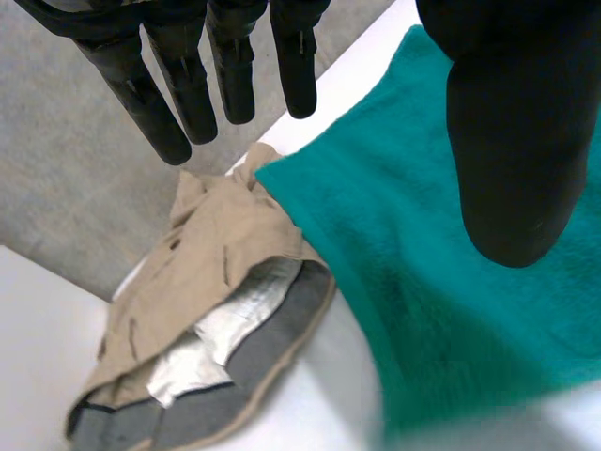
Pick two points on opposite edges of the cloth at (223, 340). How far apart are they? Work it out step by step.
True size ≈ 17.3 cm
Endpoints: (159, 402), (300, 269)
Apparent size = √((300 − 159)² + (402 − 269)²) = 194 px
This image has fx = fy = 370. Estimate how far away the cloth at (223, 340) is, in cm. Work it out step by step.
Distance = focal length × true size / apparent size = 370 × 17.3 / 194 = 33.0 cm
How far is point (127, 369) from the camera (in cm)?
33.9
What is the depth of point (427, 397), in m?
0.207
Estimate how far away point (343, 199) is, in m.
0.352
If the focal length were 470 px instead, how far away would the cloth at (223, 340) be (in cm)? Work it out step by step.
Distance = focal length × true size / apparent size = 470 × 17.3 / 194 = 41.9 cm
